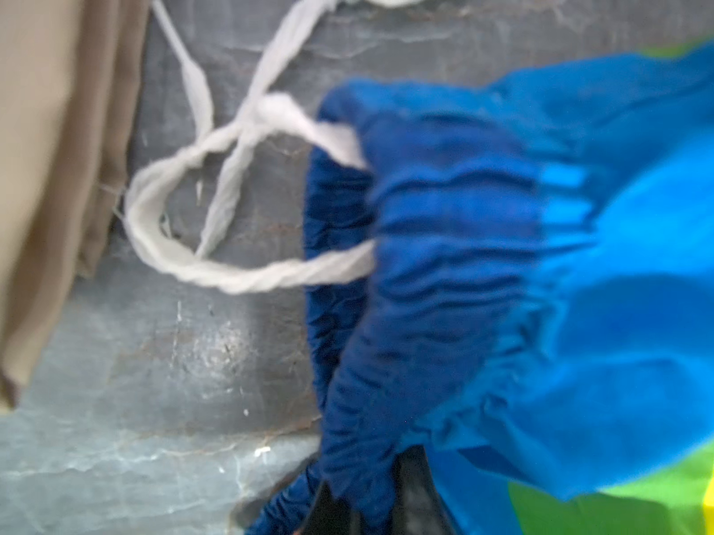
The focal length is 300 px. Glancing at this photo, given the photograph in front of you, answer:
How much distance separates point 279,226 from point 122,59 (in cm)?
4.4

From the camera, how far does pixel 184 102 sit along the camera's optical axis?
68 millimetres

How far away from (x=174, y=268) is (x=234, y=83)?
44 millimetres

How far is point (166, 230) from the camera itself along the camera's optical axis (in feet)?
0.25

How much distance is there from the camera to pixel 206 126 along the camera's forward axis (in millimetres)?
70

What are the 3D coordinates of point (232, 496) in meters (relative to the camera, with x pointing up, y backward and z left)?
(-0.069, -0.102, 0.040)

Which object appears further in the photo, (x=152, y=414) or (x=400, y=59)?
(x=152, y=414)

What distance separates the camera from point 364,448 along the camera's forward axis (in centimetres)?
6.4

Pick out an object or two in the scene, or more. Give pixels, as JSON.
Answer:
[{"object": "blue waistband", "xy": [436, 277]}]

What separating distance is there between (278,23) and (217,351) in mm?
78

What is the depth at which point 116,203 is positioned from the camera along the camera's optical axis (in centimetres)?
7.3

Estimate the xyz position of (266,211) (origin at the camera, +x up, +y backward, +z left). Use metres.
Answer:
(0.014, -0.078, 0.023)

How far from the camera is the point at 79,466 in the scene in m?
0.09

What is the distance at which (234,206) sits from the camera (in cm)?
7.6

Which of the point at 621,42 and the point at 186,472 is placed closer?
the point at 621,42

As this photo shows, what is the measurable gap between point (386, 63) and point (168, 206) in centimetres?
6.2

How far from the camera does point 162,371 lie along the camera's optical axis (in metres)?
0.09

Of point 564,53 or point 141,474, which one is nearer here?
point 564,53
